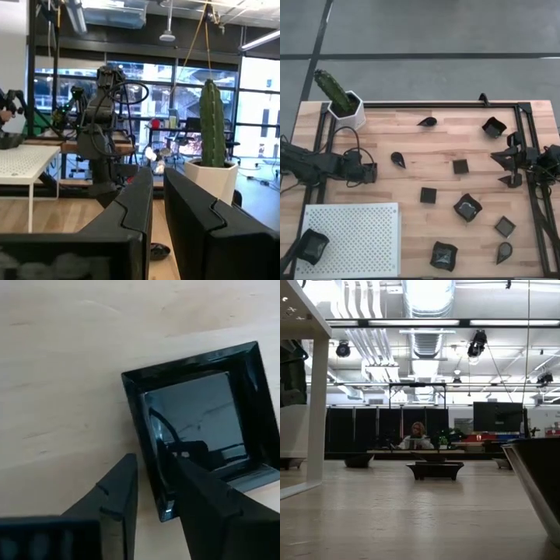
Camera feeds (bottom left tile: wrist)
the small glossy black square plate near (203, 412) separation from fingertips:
32 mm.
